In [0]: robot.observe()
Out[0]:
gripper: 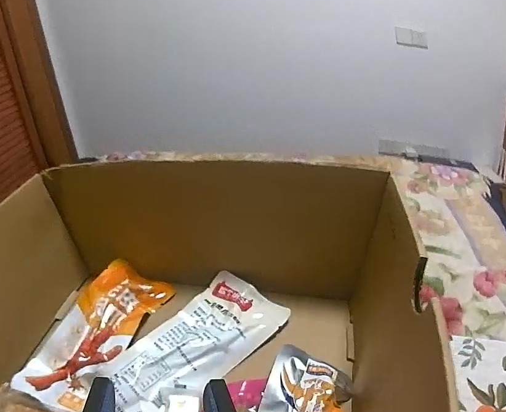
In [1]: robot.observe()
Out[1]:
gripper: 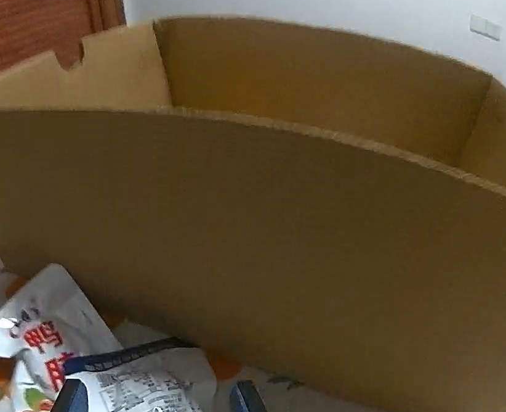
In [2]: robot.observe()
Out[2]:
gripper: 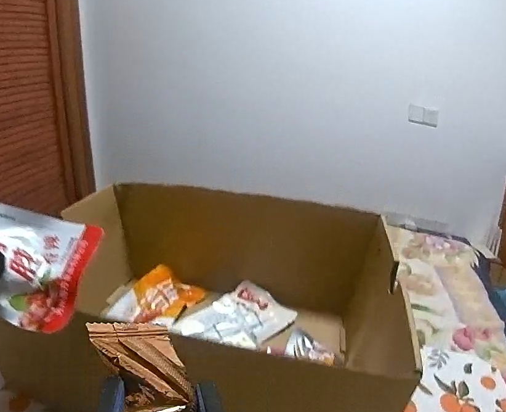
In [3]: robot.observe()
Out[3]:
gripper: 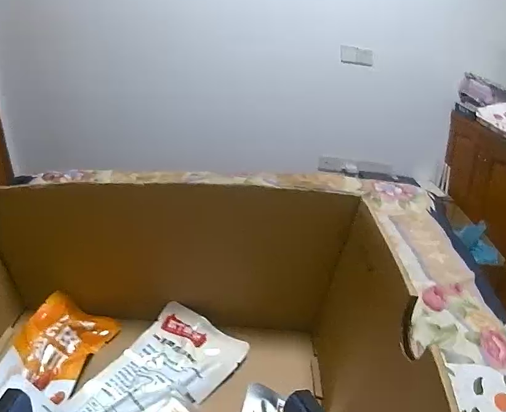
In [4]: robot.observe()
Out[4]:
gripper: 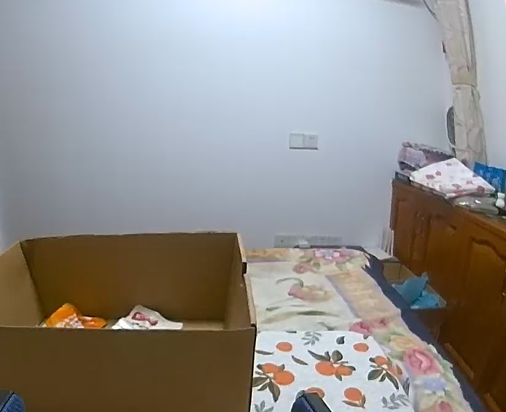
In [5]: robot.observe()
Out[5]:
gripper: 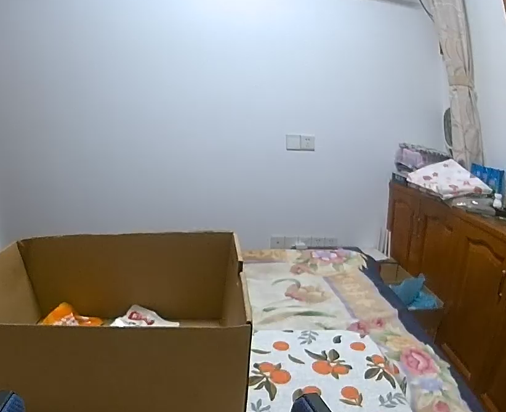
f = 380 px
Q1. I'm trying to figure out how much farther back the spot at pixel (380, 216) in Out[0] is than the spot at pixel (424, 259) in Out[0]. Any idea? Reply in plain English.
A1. That's about 10 cm.

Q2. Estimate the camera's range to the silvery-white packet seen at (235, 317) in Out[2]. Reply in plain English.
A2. I'd estimate 37 cm.

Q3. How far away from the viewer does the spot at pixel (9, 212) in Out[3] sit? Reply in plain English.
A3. Looks like 26 cm.

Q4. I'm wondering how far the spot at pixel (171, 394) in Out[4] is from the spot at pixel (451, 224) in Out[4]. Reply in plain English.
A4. Roughly 172 cm in a straight line.

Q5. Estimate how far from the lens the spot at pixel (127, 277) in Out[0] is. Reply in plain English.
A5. About 33 cm.

